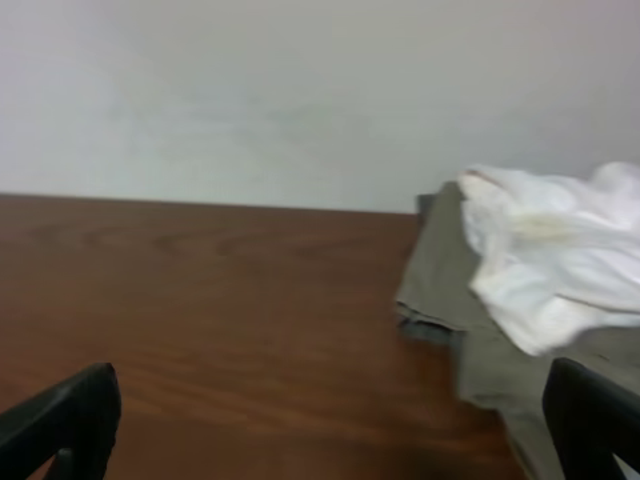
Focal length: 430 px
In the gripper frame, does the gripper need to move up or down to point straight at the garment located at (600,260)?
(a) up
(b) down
(b) down
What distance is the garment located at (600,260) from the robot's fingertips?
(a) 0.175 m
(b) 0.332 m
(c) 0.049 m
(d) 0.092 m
(b) 0.332 m
